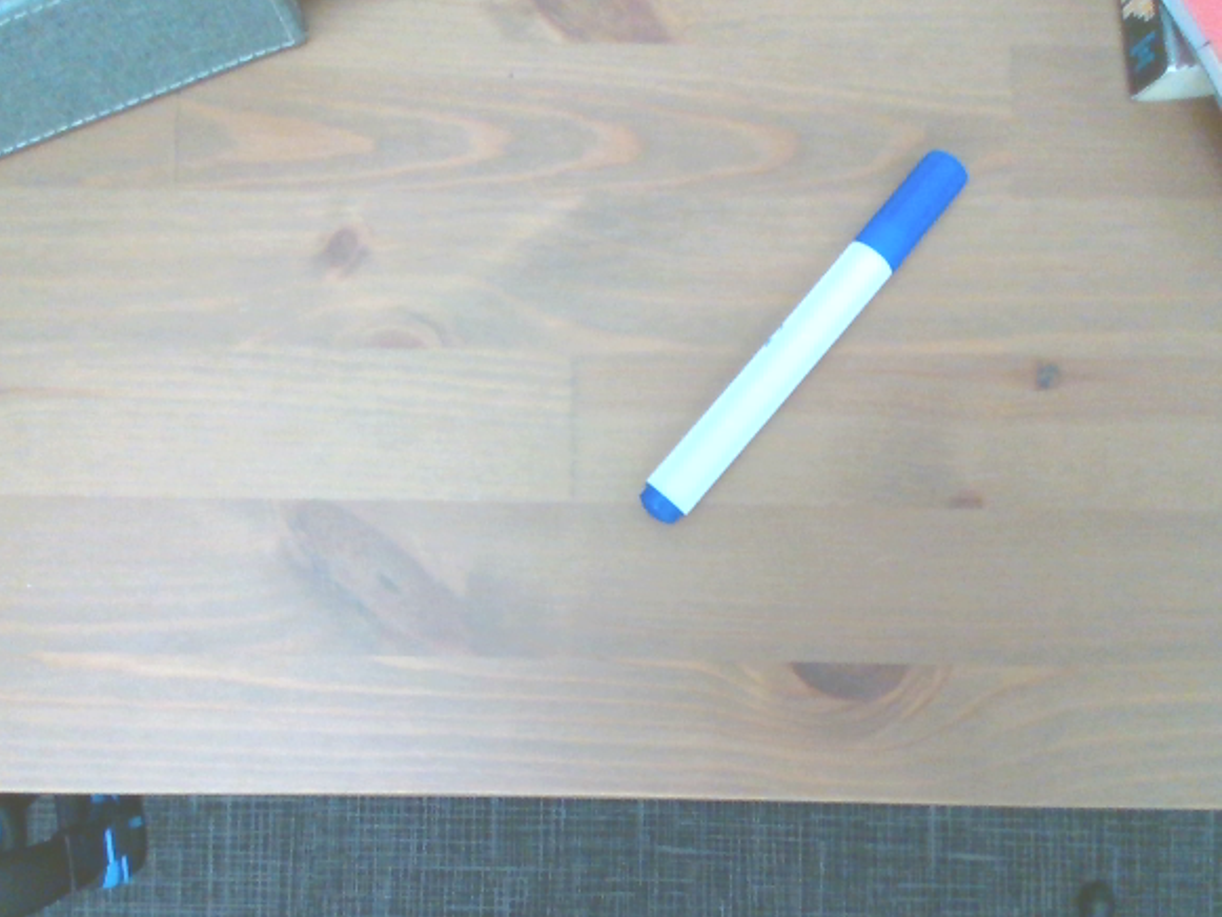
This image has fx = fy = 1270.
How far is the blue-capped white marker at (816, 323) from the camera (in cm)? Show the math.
Real size ~ 13.0 cm
Edge pixels: (653, 513), (956, 161)
Size in pixels = sqrt((956 - 653)**2 + (513 - 161)**2) = 464 px
Distance = focal length * real size / size in pixels = 1270 * 13.0 / 464 = 35.6 cm
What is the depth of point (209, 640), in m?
0.37
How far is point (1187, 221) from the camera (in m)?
0.37
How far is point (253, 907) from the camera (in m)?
1.04
